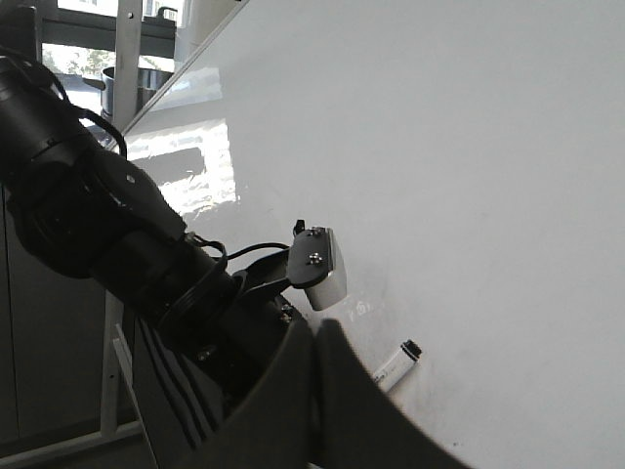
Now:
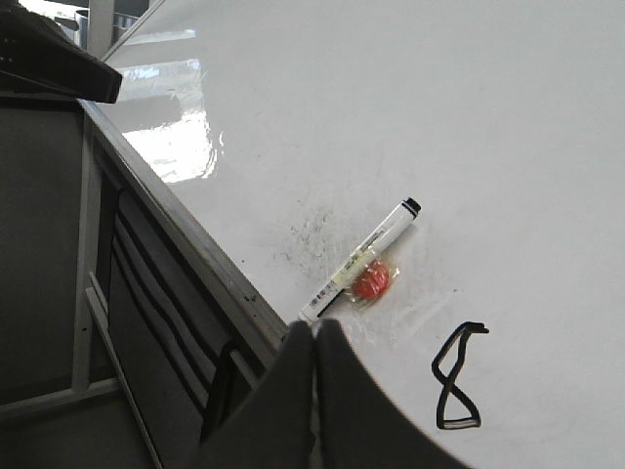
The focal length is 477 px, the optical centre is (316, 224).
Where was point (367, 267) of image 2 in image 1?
hidden
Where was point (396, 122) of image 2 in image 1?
[401, 241]
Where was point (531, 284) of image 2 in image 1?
[530, 451]
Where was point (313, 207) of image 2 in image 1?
hidden
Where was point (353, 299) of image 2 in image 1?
hidden
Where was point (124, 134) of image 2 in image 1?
hidden
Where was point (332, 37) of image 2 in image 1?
[341, 136]
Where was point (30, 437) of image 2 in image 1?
out of view
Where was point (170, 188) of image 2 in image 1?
hidden
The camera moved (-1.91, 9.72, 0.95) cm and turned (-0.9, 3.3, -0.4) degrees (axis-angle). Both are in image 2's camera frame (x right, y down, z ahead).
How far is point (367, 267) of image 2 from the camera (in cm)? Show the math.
In image 1: hidden, so can't triangulate
Estimated depth: about 35.4 cm
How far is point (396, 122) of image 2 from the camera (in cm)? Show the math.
In image 1: (401, 241)
Lens distortion: small
Corrected for the turn = (401, 241) rotated by (0.9, -3.3, 0.4) degrees = (373, 234)
Parallax in y = 234 - 122 = 112 px
Pixels from centre = 234 - 224 = 10 px
Depth = (focal length * move down - pixels from centre * move ahead) / parallax = (477 * 9.72 - 10 * 0.95) / 112 = (4636.44 - 9.5) / 112 = 4626.94 / 112 = 41.3 cm
